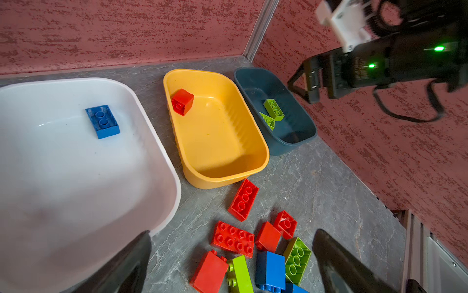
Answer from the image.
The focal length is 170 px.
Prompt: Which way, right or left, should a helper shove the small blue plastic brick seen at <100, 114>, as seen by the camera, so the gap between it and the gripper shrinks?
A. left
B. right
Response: B.

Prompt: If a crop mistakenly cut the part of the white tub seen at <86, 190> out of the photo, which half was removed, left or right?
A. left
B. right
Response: A.

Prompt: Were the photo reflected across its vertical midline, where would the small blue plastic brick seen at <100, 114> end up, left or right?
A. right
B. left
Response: A.

